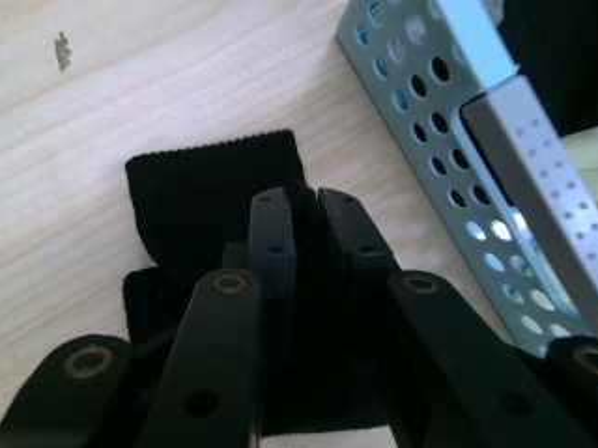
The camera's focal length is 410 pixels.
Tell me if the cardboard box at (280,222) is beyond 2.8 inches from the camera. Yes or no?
I can't find the cardboard box in this picture.
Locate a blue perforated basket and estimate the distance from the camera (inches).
(440,84), 5.2 inches
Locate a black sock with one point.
(206,187)
